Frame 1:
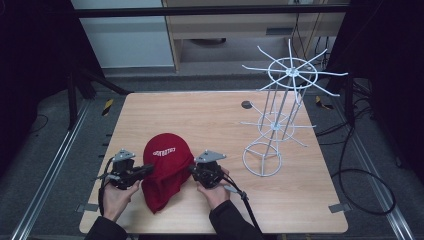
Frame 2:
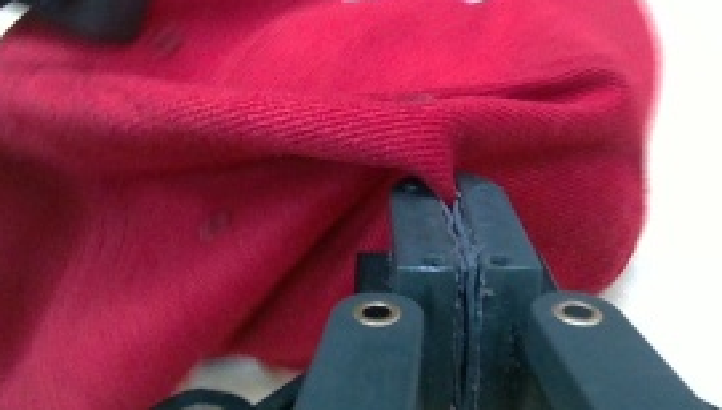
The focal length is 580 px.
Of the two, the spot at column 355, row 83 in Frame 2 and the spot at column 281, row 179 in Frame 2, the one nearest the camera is the spot at column 281, row 179 in Frame 2.
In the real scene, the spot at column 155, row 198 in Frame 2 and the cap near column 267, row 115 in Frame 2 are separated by 53mm, point to point.
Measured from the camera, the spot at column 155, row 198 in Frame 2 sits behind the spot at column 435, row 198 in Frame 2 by 39mm.
